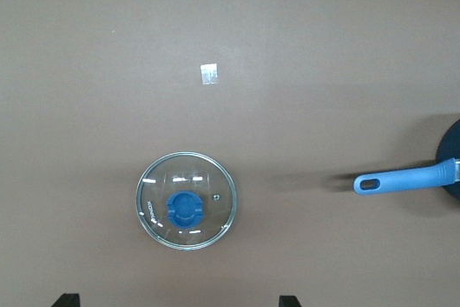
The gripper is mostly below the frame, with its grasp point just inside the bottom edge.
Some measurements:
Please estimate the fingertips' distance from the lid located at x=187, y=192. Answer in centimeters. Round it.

37

